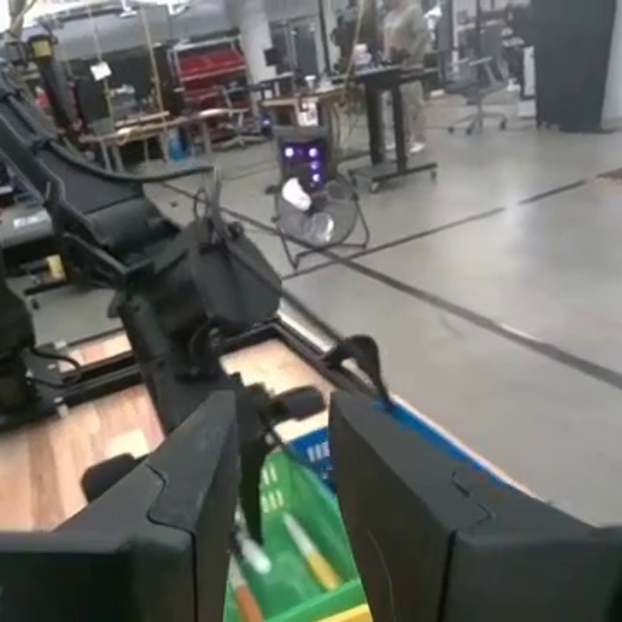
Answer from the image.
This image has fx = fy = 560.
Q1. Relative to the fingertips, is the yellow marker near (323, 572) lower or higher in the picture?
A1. Lower

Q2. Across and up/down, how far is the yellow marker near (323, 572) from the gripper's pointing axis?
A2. Right 61 mm / down 273 mm

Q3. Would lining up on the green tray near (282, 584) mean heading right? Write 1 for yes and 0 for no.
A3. 1

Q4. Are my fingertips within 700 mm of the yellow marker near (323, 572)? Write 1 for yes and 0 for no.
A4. 1

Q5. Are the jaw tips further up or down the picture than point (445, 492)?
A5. Up

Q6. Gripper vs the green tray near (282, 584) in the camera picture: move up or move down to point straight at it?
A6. Down

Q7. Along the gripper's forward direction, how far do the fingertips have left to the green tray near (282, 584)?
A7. 227 mm

